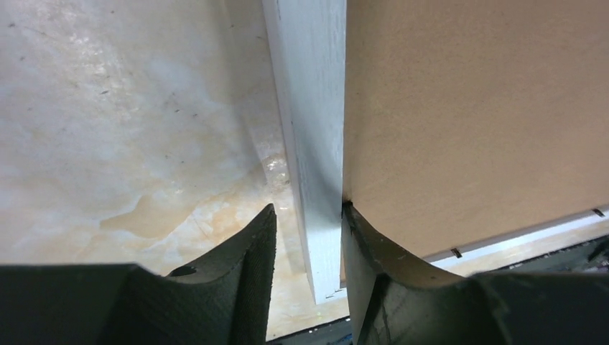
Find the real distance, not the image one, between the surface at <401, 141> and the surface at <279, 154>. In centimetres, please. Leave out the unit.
6.0
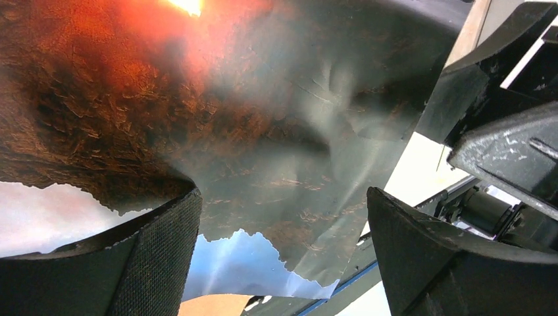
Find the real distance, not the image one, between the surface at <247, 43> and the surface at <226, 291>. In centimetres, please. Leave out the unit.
16.9
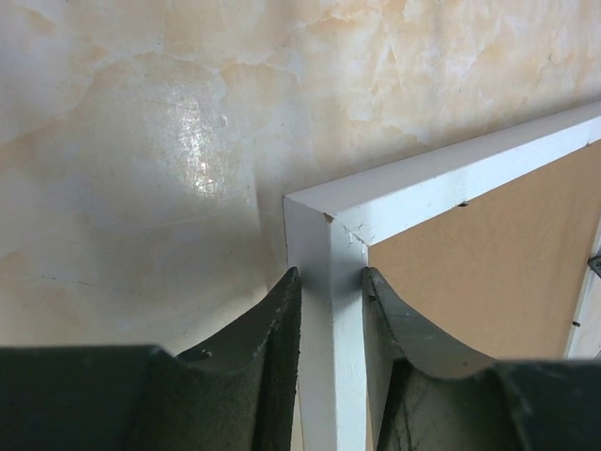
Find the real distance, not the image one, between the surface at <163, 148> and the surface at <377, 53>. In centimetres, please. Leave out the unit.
8.8
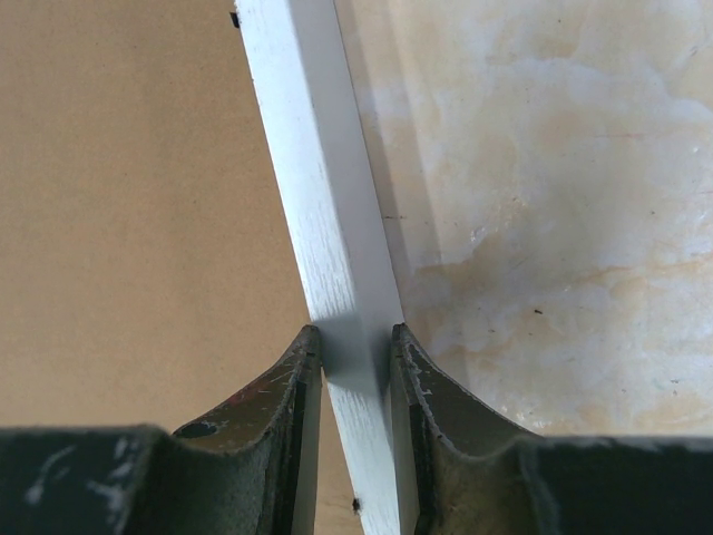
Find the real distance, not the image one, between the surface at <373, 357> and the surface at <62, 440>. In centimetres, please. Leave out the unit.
11.0
